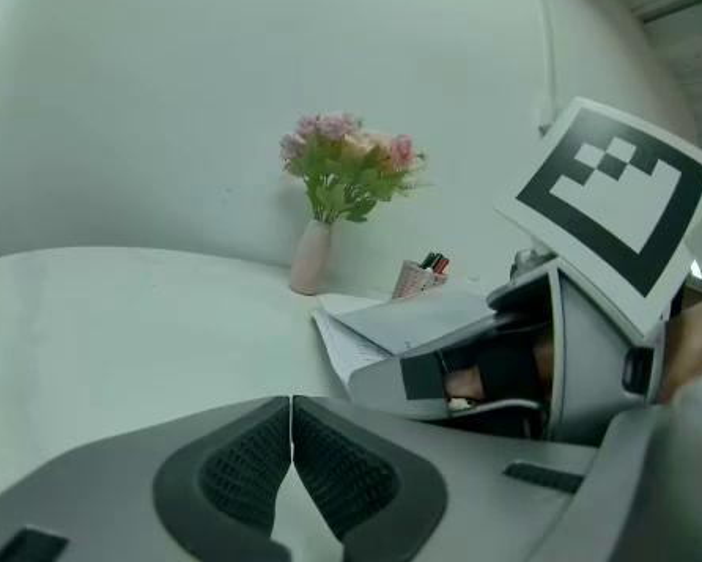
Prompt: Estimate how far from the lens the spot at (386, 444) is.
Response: Somewhere near 0.070 meters.

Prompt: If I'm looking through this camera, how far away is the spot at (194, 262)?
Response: Roughly 0.389 meters from the viewpoint.

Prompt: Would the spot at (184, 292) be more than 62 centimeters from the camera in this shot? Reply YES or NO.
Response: NO

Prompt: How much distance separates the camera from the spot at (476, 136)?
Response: Depth: 0.525 meters.

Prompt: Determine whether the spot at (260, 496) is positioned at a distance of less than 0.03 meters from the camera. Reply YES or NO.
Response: NO

